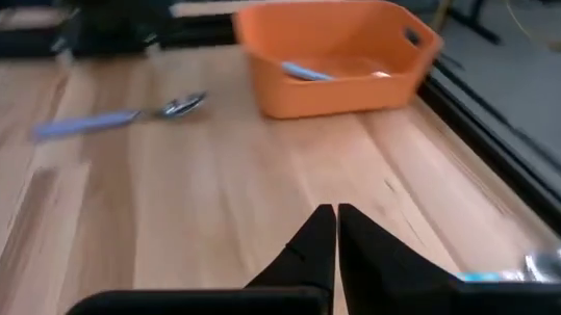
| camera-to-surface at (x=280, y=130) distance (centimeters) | 35.3 |
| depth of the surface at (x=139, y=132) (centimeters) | 34.8 |
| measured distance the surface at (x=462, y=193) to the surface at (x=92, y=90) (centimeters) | 41.0 |
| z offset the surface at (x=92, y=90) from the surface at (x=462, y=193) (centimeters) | 11.5 |
